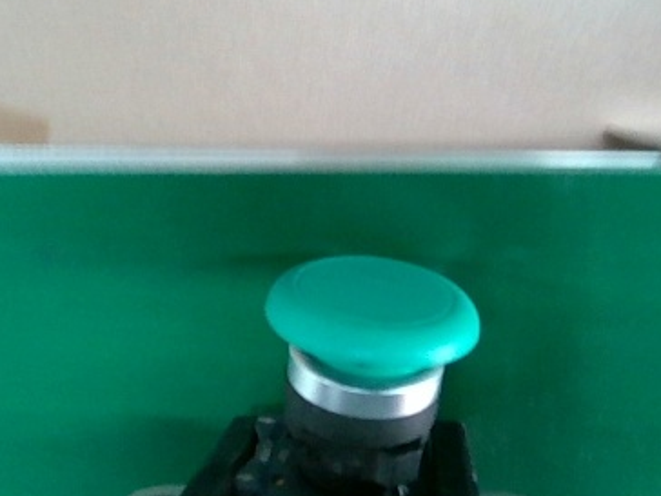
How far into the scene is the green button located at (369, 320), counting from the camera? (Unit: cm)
The depth is 13.3 cm.
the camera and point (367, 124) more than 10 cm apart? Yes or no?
Yes.
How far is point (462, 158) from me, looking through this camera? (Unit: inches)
Around 8.3 in.
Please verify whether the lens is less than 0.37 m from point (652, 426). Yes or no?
Yes.
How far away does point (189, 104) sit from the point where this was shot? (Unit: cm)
Point (189, 104) sits about 22.0 cm away.
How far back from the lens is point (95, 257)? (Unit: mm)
Close to 159 mm.
